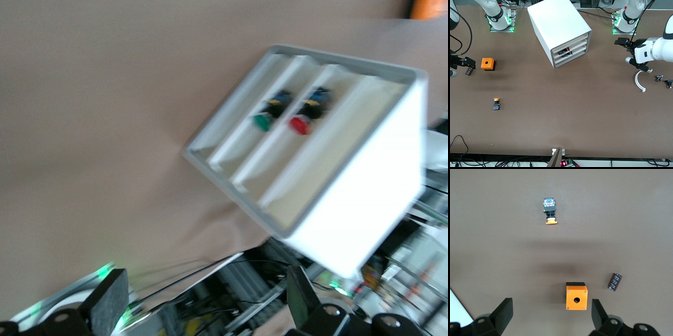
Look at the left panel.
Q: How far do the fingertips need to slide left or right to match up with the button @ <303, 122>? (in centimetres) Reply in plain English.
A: Relative to the jaws, the side-to-side position of the button @ <303, 122> is 12.9 centimetres right.
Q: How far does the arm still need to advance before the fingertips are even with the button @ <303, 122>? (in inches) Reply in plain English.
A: In the gripper's forward direction, the gap from the tips to the button @ <303, 122> measures 10.5 inches.
